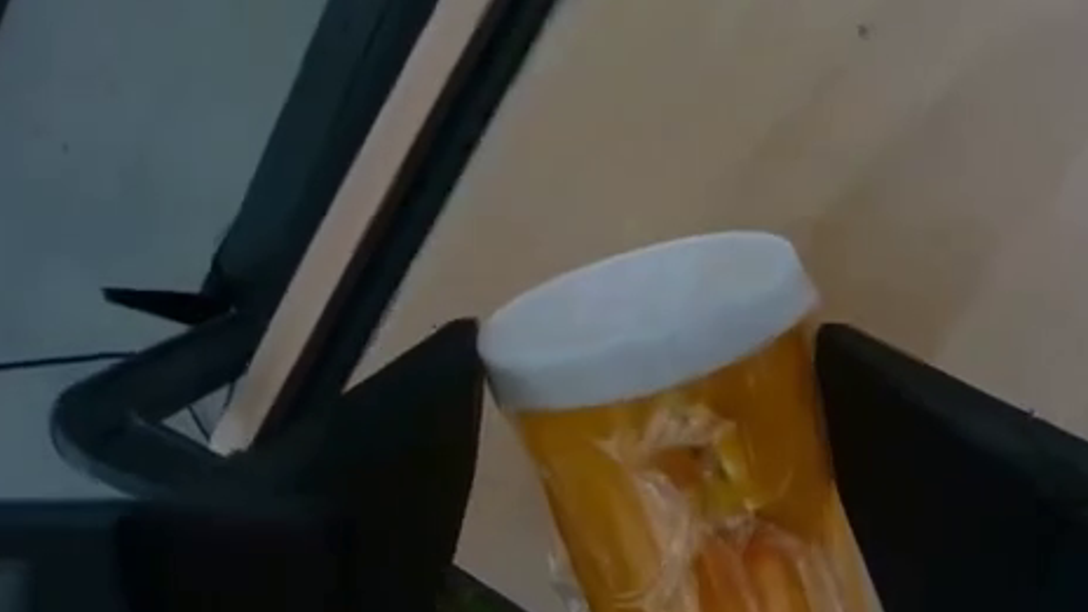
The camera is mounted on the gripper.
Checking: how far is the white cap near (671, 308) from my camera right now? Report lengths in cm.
Estimated at 9.5 cm.
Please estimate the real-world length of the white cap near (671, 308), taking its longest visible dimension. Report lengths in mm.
I make the white cap near (671, 308) about 42 mm.
